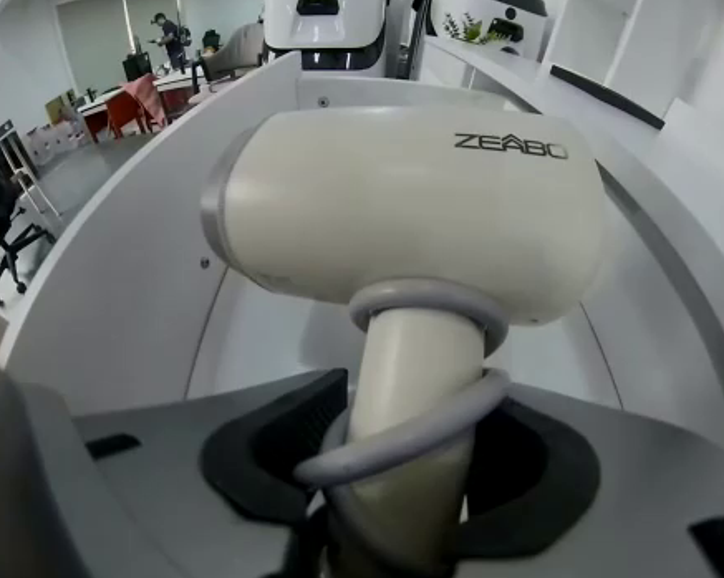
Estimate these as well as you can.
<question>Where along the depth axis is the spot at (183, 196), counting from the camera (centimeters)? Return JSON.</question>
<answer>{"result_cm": 12.3}</answer>
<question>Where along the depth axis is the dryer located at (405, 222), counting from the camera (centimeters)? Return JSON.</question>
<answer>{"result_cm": 6.1}</answer>
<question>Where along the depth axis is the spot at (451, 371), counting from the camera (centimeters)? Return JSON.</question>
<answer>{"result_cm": 6.5}</answer>
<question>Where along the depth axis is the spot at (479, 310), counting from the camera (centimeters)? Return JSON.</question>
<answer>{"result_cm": 6.5}</answer>
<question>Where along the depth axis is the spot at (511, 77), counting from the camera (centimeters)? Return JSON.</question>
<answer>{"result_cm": 14.5}</answer>
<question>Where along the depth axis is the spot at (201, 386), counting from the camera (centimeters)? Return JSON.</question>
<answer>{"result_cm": 13.2}</answer>
